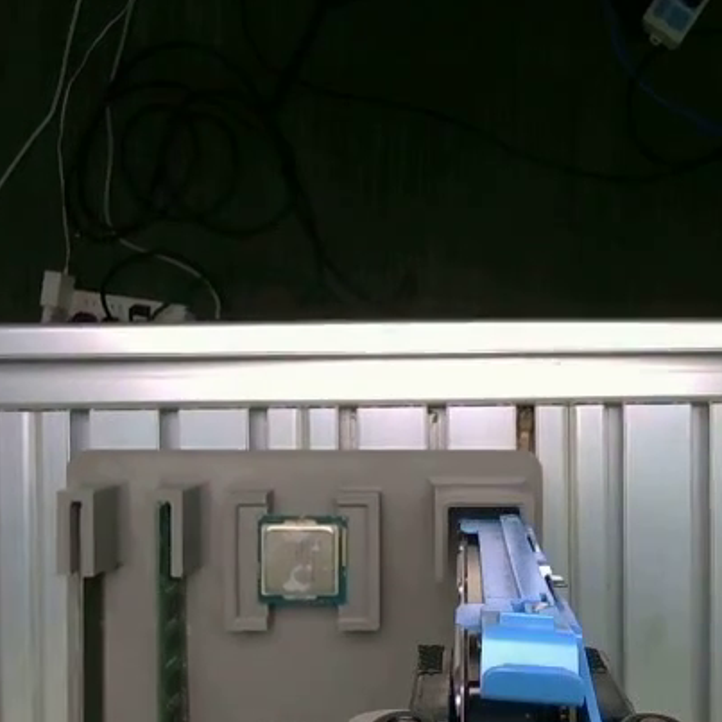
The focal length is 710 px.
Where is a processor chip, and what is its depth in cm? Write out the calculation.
Location: (301, 547)
Opposite edges: (302, 516), (302, 601)
Size in the image = 601 − 516 = 85 px
Physical size ≈ 3.6 cm
Depth = focal length × physical size ÷ size in the image = 710 × 3.6 ÷ 85 = 30.1 cm
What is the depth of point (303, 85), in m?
1.143
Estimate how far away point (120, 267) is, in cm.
114.9
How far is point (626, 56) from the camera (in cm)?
115.4
